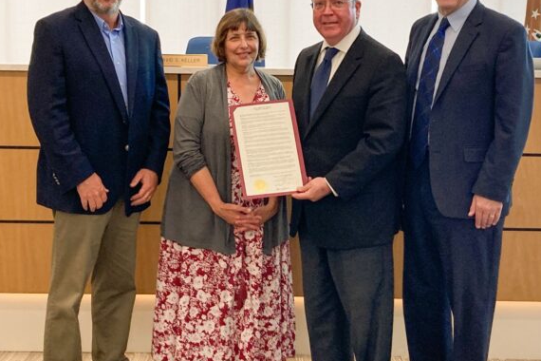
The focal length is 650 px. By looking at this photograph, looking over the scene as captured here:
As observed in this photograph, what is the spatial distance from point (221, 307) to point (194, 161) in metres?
0.59

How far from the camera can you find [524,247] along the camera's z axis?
3.10 metres

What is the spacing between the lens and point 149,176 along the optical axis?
2.58 metres

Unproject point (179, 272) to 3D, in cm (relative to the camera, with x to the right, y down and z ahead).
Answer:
(-37, 37, 263)

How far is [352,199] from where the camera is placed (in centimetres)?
223

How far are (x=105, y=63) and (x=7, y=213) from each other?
1123 mm

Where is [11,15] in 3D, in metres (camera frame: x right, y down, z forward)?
(-2.13, -1.36, 5.36)

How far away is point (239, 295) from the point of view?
263cm

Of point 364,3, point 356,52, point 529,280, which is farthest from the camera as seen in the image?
point 364,3

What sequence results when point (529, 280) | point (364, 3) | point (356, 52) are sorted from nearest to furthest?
point (356, 52), point (529, 280), point (364, 3)

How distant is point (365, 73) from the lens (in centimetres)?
218

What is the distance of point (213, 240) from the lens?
2.55m

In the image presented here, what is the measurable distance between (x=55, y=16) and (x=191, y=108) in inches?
23.4

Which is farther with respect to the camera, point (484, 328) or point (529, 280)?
point (529, 280)

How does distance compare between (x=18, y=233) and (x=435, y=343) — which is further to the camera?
(x=18, y=233)

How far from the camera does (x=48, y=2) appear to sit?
5311 mm

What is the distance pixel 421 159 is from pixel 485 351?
707 mm

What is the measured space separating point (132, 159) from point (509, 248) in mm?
1821

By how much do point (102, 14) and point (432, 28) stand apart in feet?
4.00

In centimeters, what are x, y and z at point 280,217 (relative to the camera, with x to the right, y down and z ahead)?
(4, 15, 264)

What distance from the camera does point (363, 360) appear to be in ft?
7.57

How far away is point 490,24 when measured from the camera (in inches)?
82.7

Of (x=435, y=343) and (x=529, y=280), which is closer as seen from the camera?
(x=435, y=343)
